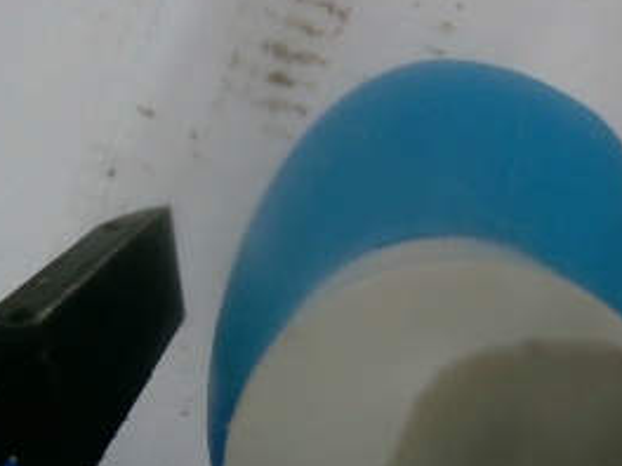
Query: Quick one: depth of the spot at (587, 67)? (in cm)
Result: 19.8 centimetres
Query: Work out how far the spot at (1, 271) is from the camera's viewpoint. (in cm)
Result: 24.9 centimetres
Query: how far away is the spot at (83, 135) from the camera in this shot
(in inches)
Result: 9.2 inches
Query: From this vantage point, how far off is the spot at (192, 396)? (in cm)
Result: 24.4 centimetres
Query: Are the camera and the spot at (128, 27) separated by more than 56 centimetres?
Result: no
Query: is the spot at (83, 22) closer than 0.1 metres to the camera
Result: no
